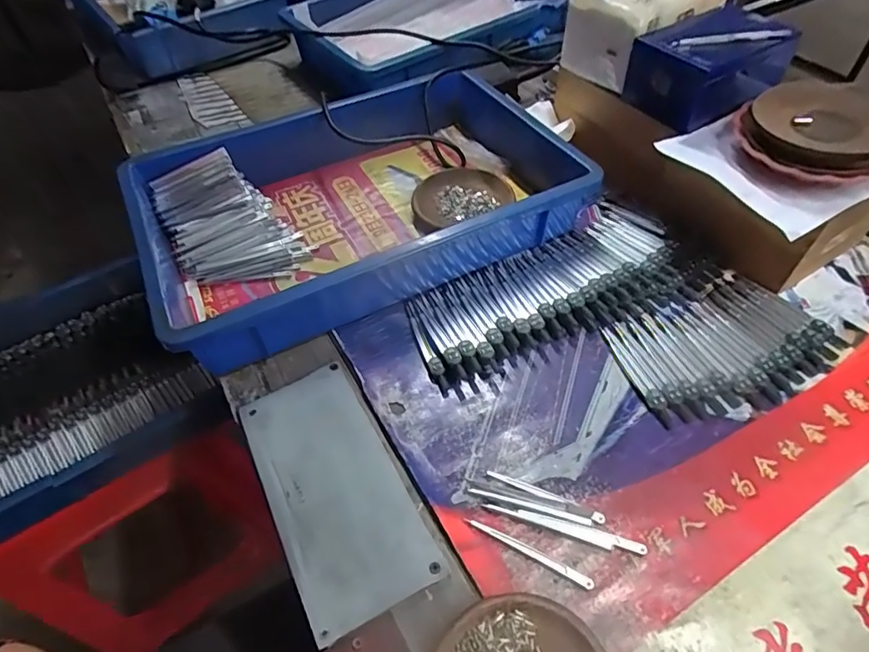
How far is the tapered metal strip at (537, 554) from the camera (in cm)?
35.7
